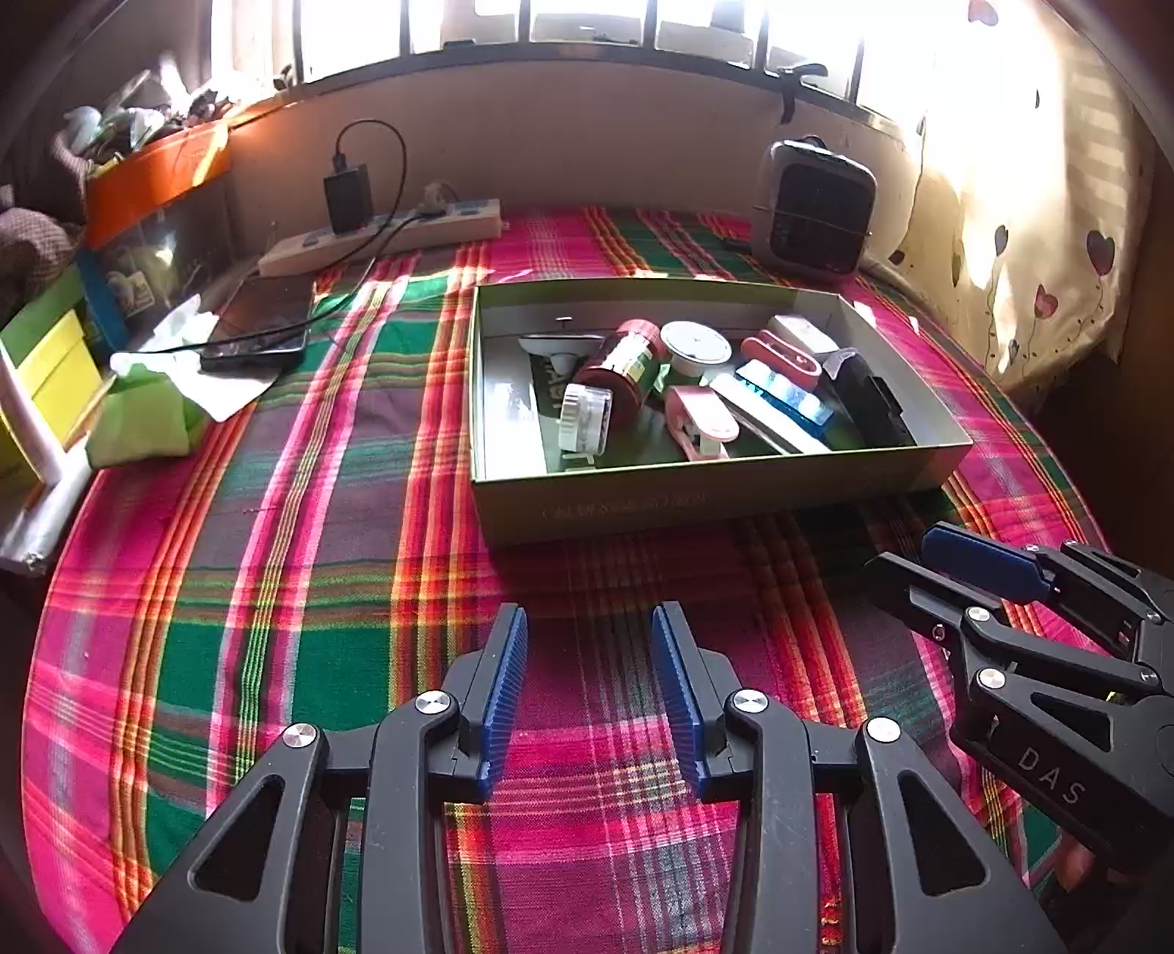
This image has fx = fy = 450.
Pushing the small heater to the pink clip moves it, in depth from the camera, closer
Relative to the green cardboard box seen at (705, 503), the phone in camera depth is farther.
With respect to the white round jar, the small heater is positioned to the right in the frame.
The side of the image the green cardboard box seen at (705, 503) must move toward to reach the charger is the left.
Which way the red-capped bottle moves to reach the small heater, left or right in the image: right.
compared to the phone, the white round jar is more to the right in this shot.
